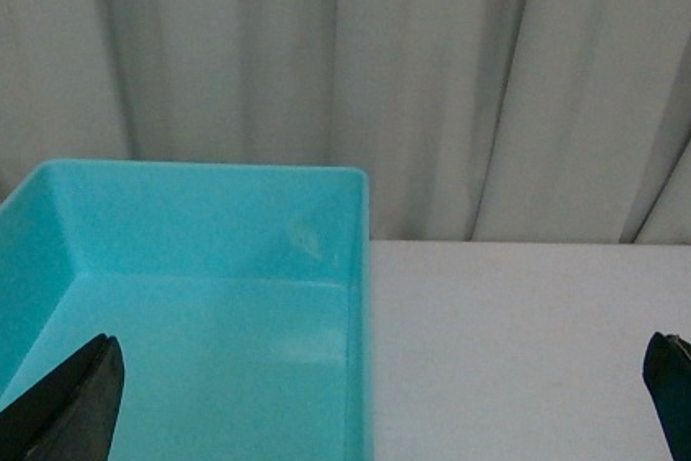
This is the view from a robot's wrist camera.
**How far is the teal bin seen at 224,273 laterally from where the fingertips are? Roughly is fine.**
8 centimetres to the left

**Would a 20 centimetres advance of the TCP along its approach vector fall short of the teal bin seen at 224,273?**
Yes

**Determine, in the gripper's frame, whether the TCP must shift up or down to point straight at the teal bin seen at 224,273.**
Down

